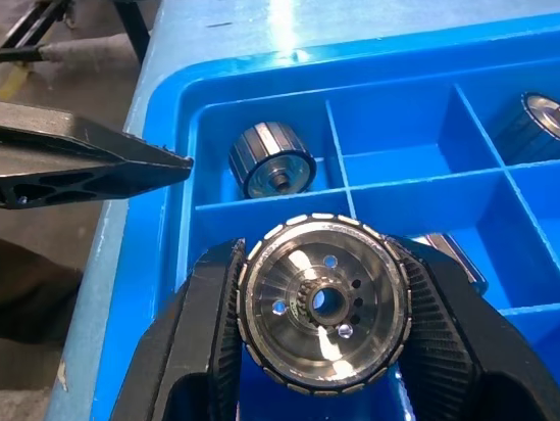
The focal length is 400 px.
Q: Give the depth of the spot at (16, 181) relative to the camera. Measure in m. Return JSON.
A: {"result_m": 0.088}
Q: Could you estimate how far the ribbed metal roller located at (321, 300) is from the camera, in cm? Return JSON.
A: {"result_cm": 8.2}
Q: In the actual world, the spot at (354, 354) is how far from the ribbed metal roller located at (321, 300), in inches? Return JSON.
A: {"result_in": 0.5}
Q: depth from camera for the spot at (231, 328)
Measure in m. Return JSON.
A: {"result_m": 0.074}
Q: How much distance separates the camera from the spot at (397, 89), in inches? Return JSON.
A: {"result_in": 6.7}
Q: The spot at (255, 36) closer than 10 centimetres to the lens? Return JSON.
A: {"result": false}
